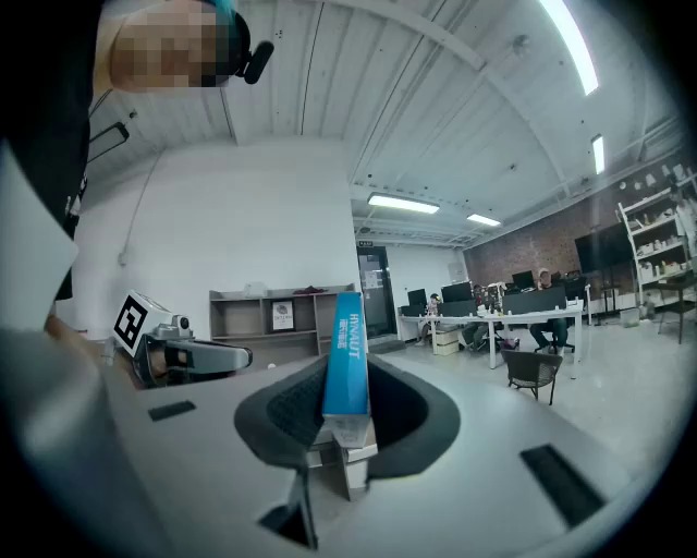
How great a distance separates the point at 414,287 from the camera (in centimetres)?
433.4

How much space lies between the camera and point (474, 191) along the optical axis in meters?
2.346

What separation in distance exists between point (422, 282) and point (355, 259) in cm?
381.4

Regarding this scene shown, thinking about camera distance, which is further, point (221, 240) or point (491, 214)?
point (491, 214)

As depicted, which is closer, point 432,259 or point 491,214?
point 491,214

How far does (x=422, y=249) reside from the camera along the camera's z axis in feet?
15.319

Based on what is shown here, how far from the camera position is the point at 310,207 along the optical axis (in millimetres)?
1188

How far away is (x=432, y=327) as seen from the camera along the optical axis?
113.78 inches

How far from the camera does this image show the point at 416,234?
4.143 metres

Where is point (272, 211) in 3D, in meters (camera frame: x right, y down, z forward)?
(-0.555, -0.476, 1.095)

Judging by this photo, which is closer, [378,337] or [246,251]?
[246,251]

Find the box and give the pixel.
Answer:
[346,361]

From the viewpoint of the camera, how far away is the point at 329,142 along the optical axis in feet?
4.581

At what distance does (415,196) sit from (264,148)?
2.393 metres

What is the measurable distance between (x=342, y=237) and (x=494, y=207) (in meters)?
3.905

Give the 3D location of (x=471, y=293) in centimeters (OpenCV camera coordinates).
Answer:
(187.0, 25.7, 216.9)

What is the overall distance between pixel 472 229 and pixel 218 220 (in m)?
5.163

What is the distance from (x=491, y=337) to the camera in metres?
1.736
